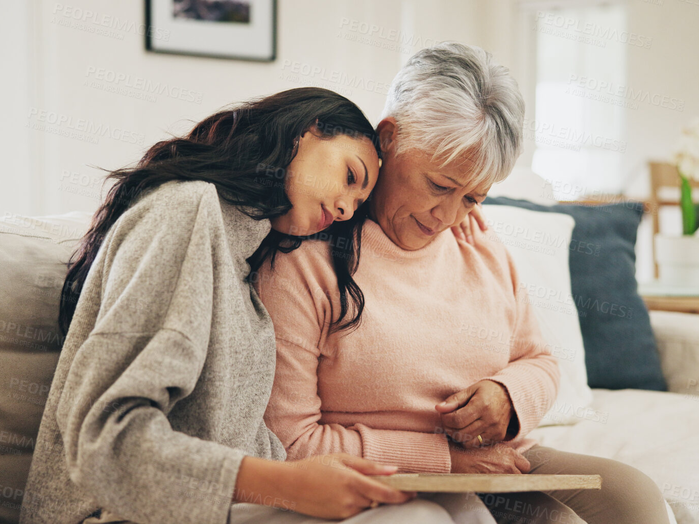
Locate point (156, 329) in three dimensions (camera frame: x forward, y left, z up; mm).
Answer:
(814, 220, -77)

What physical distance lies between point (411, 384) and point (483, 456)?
171mm

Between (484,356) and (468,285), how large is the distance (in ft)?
0.45

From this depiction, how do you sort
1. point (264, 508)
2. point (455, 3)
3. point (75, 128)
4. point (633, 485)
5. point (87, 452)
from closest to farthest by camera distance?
point (87, 452) → point (264, 508) → point (633, 485) → point (75, 128) → point (455, 3)

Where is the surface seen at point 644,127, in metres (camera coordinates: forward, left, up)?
(5.51, -2.27, 1.04)

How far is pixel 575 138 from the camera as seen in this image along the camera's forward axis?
5.54 m

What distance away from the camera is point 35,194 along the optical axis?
8.61 ft

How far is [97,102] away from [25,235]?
174 centimetres

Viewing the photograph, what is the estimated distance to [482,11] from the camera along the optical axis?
5.39 metres

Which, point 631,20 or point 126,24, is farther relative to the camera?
point 631,20

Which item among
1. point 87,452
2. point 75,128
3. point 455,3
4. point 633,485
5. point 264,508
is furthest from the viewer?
point 455,3

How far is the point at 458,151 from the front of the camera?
111 centimetres

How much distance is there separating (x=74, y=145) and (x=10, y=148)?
22 cm

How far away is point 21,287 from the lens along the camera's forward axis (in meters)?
1.06

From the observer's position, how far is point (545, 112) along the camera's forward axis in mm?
5690

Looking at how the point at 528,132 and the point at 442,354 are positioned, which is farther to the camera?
the point at 528,132

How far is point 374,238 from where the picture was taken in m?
1.22

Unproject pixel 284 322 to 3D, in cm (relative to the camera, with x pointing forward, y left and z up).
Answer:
(108, 10, -9)

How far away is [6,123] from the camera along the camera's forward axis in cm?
254

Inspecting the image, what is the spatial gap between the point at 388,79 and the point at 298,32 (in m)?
0.71

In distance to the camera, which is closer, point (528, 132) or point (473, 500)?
point (473, 500)

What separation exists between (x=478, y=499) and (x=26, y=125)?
2.23 m

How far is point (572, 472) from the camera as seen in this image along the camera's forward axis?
1188mm
